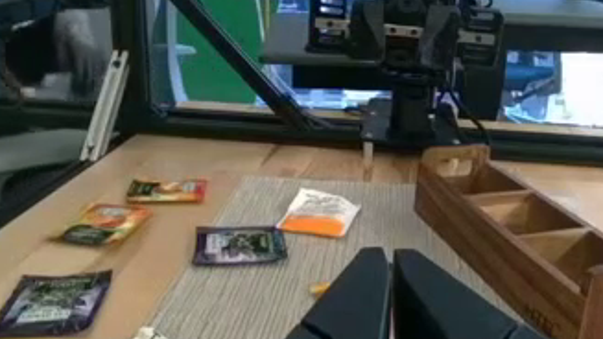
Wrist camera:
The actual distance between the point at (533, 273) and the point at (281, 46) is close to 72.6cm.
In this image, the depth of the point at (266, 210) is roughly 57.1cm.
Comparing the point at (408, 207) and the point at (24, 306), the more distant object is the point at (408, 207).
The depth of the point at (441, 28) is 54.6cm.
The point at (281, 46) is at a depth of 104.2cm.
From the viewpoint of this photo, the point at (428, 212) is 55.1cm away.
